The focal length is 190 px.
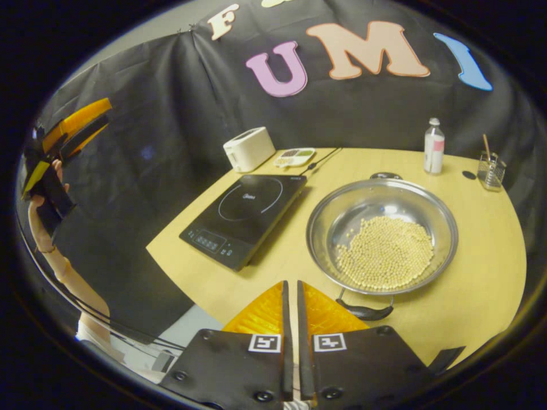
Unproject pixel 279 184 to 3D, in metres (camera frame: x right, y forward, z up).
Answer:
(0.015, 0.478, 0.060)

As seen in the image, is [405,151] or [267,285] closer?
[267,285]

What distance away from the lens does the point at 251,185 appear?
0.52 metres

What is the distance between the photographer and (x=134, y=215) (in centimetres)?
73.4

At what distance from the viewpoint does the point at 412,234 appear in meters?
0.25

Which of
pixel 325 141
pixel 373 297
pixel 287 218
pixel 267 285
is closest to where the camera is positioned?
pixel 373 297

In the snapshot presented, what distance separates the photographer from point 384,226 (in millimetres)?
290

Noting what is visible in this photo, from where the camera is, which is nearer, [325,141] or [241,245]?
[241,245]

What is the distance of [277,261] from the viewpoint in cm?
32.2

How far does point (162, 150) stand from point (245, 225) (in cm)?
75.0

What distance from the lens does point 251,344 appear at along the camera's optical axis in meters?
0.05

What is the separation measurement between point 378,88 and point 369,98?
60mm

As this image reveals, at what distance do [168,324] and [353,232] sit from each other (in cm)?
135.1

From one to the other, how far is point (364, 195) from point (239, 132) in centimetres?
84.4

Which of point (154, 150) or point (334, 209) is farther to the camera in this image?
point (154, 150)

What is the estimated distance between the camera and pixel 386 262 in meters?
0.23

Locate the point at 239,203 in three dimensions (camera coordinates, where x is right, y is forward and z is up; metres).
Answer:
(-0.087, 0.453, 0.004)

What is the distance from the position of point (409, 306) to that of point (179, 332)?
1.37 metres

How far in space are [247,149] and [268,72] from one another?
0.42 metres

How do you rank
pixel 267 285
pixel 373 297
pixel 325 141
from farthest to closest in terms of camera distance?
1. pixel 325 141
2. pixel 267 285
3. pixel 373 297

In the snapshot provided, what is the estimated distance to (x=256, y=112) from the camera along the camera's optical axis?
80.1 cm

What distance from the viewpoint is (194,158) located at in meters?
0.94

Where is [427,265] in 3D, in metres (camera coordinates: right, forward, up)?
(0.223, 0.183, -0.101)
